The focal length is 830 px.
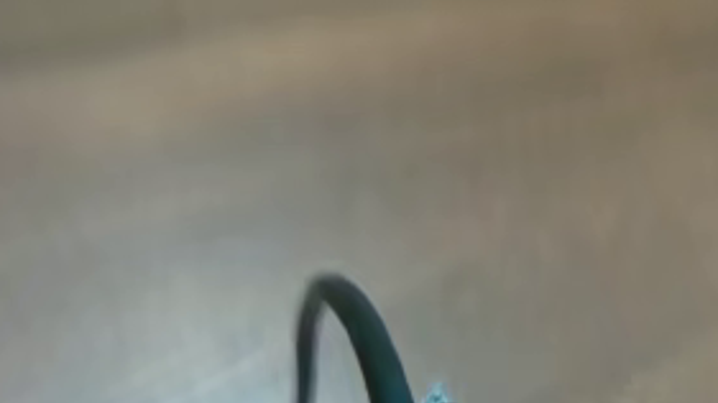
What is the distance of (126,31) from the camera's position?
63.3cm

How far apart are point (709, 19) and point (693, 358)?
1.242 feet

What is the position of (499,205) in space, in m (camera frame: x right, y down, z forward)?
(0.110, 0.003, 0.640)

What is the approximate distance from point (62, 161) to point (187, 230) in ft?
0.325

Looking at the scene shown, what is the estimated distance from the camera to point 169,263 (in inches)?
22.22

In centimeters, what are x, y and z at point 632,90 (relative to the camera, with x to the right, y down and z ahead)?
(24.9, -10.1, 73.3)

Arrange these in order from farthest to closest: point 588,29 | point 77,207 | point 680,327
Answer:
point 588,29, point 680,327, point 77,207

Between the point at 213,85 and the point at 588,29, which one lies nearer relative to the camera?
the point at 213,85

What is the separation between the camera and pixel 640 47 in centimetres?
76.5

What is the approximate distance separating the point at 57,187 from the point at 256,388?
7.60 inches

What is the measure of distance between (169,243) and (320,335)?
0.389 ft

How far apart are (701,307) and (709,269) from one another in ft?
0.124

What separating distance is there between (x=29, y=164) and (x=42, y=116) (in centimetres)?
4.1

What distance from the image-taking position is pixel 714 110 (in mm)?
741

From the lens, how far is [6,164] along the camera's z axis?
578 millimetres

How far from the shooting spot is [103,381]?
520 millimetres

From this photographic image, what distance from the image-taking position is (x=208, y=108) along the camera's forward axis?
63.3 centimetres

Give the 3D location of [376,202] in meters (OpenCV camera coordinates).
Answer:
(0.015, 0.000, 0.620)

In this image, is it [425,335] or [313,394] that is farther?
[425,335]

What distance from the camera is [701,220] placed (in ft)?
2.204

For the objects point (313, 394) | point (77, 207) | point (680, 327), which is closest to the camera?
point (313, 394)

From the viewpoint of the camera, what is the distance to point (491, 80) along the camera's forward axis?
0.705 metres

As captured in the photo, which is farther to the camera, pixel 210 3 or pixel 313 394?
pixel 210 3
